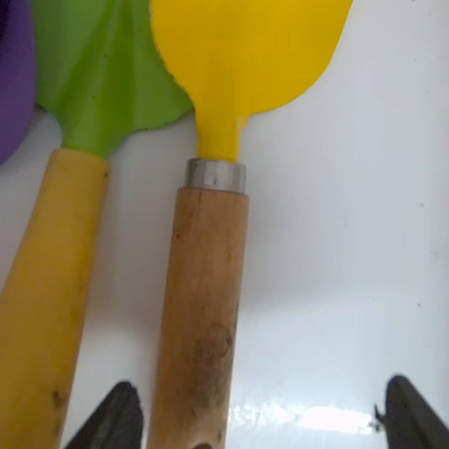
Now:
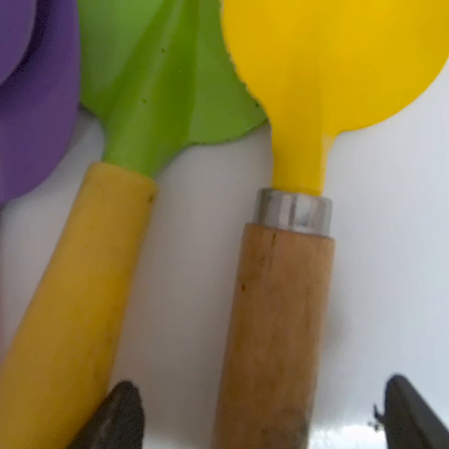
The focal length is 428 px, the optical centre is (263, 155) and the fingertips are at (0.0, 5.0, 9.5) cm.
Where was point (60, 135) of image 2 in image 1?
[19, 121]
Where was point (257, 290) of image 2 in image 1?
[188, 237]
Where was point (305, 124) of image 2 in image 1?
[222, 107]
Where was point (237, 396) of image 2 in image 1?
[176, 319]
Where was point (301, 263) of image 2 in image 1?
[222, 213]
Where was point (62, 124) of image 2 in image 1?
[21, 112]
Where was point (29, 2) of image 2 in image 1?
out of view
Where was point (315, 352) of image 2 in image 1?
[237, 281]
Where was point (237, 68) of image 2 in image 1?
[166, 63]
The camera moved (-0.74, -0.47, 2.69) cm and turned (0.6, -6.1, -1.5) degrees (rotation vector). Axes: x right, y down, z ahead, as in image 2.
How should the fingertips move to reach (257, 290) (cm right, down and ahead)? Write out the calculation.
In image 1: (188, 237)
Lens distortion: small
Without the rotation = (188, 237) rotated by (-0.6, 6.1, 1.5) degrees = (232, 239)
Disparity in y = 239 - 290 = -51 px
Pixels from centre = 239 - 155 = 84 px
Depth = (focal length · move down - pixels from centre · move ahead) / disparity = (428 · (-0.47) - 84 · 2.69) / (-51) = (-201.16 - 225.96) / (-51) = -427.12 / (-51) = 8.4 cm
Right of the camera = (x - centre x) · depth / focal length = (257 - 263) · 8.4 / 428 = -0.1 cm
Down from the camera = (y - centre y) · depth / focal length = (290 - 155) · 8.4 / 428 = 2.6 cm
Offset = (right, down, depth) - fingertips = (-0.1, 2.6, 8.4) - (0.0, 5.0, 9.5) = (-0.1, -2.4, -1.1) cm
Between the fingers? no
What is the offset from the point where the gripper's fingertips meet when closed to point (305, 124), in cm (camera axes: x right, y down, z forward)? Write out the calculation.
In image 1: (222, 107)
Lens distortion: small
Without the rotation = (222, 107) rotated by (-0.6, 6.1, 1.5) degrees = (269, 111)
Disparity in x = 269 - 305 = -36 px
Pixels from centre = 269 - 263 = 6 px
Depth = (focal length · move right - pixels from centre · move ahead) / disparity = (428 · (-0.74) - 6 · 2.69) / (-36) = (-316.72 - 16.14) / (-36) = -332.86 / (-36) = 9.2 cm
Right of the camera = (x - centre x) · depth / focal length = (305 - 263) · 9.2 / 428 = 0.9 cm
Down from the camera = (y - centre y) · depth / focal length = (124 - 155) · 9.2 / 428 = -0.7 cm
Offset = (right, down, depth) - fingertips = (0.9, -0.7, 9.2) - (0.0, 5.0, 9.5) = (0.9, -5.7, -0.3) cm
Between the fingers? no
